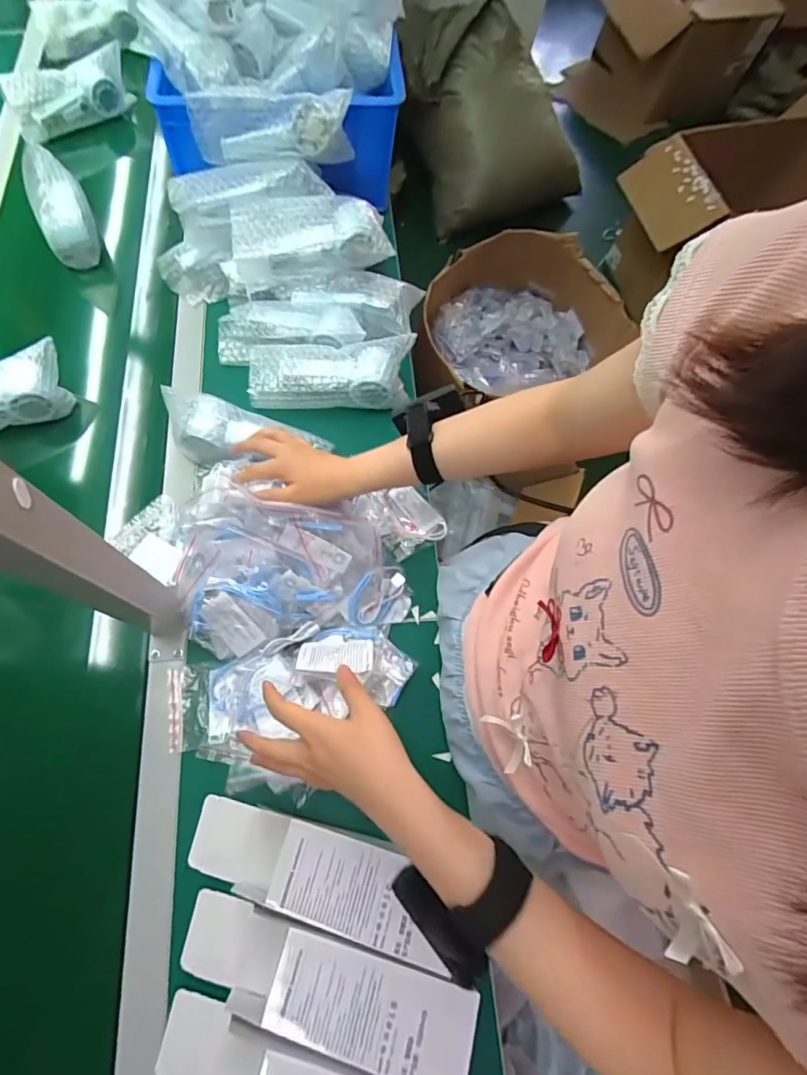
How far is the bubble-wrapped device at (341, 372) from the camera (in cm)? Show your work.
Edges: (249, 371), (400, 371)
Real span ≈ 19.9 cm
Apparent span = 400 − 249 = 151 px
Focal length ≈ 480 px
Depth = focal length × real span / apparent span = 480 × 19.9 / 151 = 63.3 cm
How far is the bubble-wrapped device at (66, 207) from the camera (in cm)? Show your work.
Edges: (36, 143), (85, 271)
Real span ≈ 21.0 cm
Apparent span = √((85 − 36)² + (271 − 143)²) = 137 px
Depth = focal length × real span / apparent span = 480 × 21.0 / 137 = 73.6 cm
